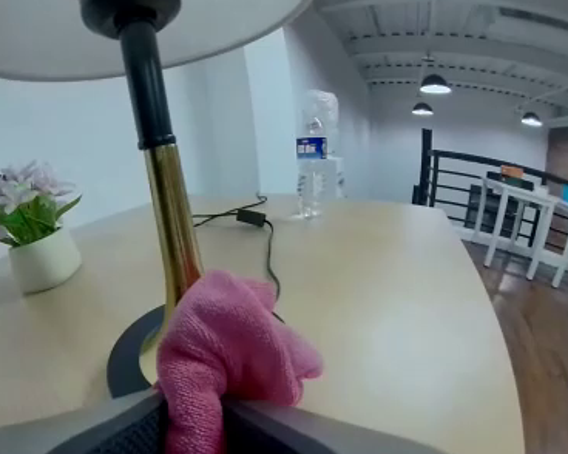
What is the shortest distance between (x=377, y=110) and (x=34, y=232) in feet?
17.95

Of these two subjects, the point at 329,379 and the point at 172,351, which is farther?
the point at 329,379

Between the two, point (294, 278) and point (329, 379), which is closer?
point (329, 379)

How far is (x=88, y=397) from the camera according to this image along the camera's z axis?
93 millimetres

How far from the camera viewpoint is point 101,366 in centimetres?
12.2

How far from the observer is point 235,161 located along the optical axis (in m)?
1.25

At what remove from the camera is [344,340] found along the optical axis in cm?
18.6

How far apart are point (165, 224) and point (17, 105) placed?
860mm

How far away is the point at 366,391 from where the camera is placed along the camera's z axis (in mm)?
138

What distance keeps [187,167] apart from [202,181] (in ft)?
0.42

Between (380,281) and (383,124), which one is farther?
(383,124)

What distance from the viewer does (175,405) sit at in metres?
0.07

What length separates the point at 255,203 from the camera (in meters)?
0.70

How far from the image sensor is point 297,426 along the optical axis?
64mm

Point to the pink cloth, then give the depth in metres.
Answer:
(207, 382), 0.078 metres

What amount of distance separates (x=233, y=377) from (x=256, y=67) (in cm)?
139.7

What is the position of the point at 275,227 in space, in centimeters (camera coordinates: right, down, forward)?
(-1.6, 0.1, 47.6)

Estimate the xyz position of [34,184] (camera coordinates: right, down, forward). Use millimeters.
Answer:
(-321, -81, 200)
